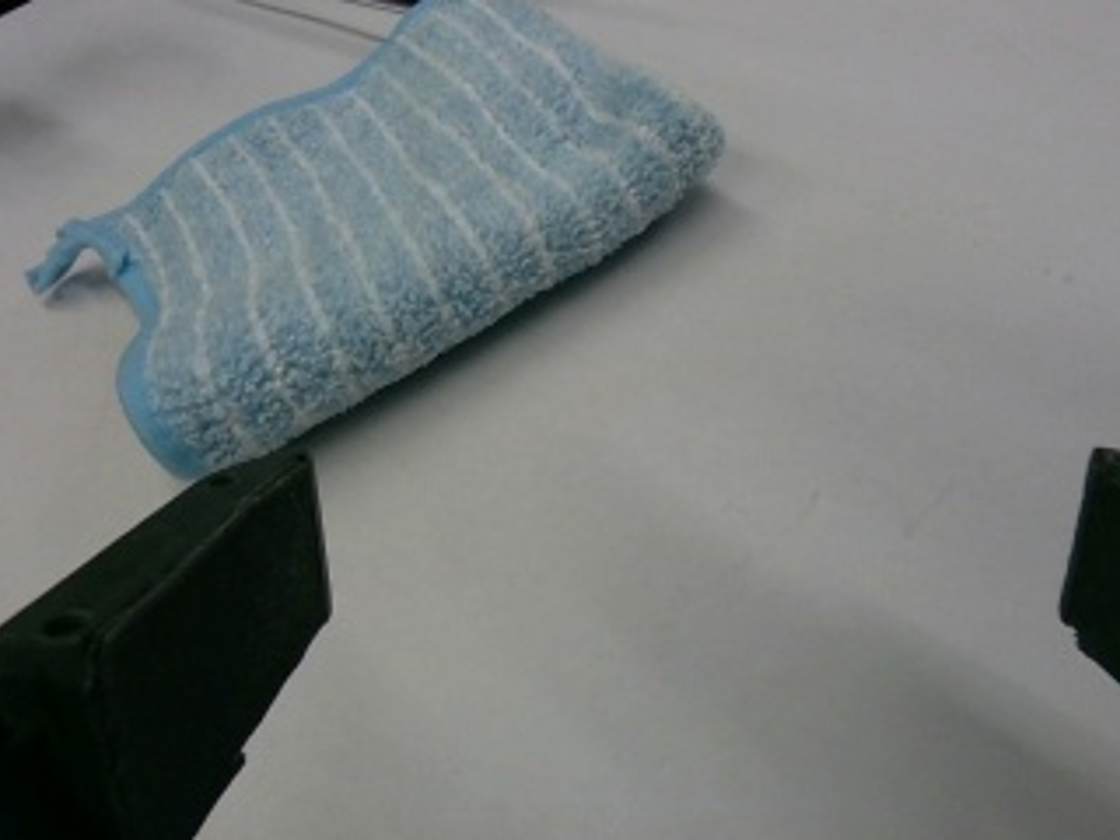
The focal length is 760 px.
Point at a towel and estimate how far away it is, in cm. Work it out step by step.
Pixel: (418, 190)
Opposite edges: (120, 375), (619, 64)
Size in the image = sqrt((619 - 120)^2 + (375 - 64)^2) = 588 px
Real size: about 15.3 cm
Depth = focal length * real size / size in the image = 760 * 15.3 / 588 = 19.8 cm
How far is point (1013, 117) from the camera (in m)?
0.211
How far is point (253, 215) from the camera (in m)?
0.226
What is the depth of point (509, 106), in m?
0.219
